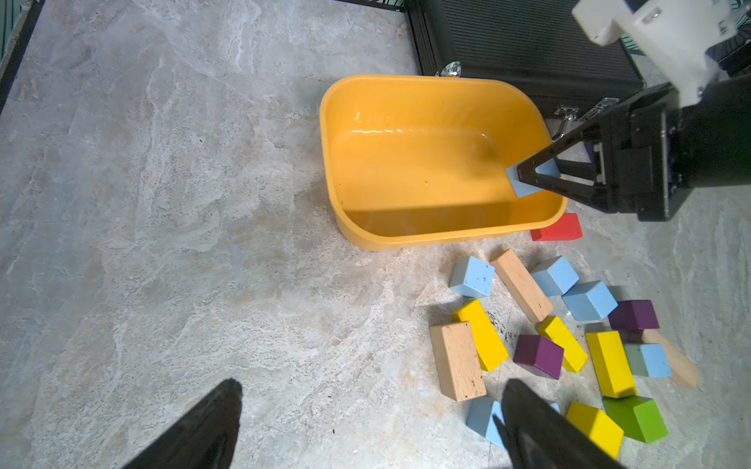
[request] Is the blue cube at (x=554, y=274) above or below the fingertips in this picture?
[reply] Above
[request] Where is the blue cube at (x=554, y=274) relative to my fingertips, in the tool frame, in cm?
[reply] Right by 19.5cm, then down by 7.0cm, then forward by 17.1cm
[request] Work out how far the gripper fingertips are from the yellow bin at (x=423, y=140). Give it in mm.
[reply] 291mm
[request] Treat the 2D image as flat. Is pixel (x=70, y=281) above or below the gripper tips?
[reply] Above
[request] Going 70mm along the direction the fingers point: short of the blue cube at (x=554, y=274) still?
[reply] Yes
